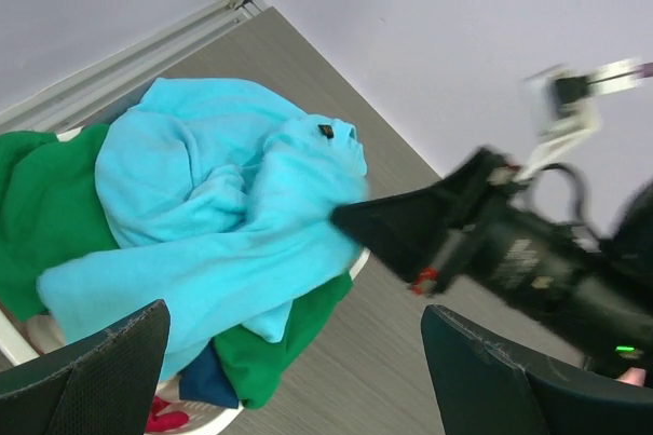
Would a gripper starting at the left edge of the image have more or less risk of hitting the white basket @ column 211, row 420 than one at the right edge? More
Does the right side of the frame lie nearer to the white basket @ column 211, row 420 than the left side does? No
